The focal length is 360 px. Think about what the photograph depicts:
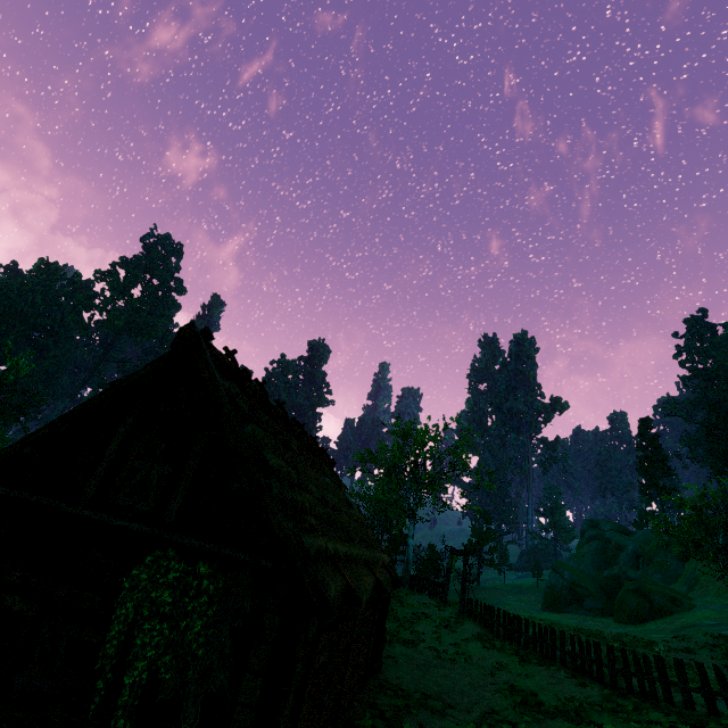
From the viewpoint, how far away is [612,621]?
3409cm

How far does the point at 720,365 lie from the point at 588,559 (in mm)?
43684

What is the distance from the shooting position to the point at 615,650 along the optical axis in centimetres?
1975

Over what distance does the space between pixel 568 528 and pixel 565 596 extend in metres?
38.0

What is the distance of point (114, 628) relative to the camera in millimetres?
6000

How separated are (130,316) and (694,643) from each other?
88646mm

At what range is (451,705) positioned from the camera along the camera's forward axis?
12797 millimetres

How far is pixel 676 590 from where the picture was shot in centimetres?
3559

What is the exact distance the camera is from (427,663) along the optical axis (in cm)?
1606

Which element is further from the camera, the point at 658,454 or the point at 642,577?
the point at 658,454

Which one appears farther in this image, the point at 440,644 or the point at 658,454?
the point at 658,454

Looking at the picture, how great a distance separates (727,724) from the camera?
9.59 metres

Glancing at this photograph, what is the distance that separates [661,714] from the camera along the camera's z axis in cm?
1073

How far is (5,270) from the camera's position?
3022 inches

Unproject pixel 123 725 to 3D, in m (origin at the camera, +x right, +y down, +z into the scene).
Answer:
(-3.52, 5.28, 5.32)

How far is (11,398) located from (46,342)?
42.2 m

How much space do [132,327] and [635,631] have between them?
86.2m

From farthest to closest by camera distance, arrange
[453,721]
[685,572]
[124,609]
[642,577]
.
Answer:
[685,572] > [642,577] > [453,721] > [124,609]

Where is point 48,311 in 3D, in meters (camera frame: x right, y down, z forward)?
(-60.70, -10.17, 70.00)

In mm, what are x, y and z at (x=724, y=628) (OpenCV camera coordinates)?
(26257, 19288, 26547)

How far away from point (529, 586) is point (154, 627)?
6393 cm

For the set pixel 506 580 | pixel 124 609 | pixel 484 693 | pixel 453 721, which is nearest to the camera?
pixel 124 609
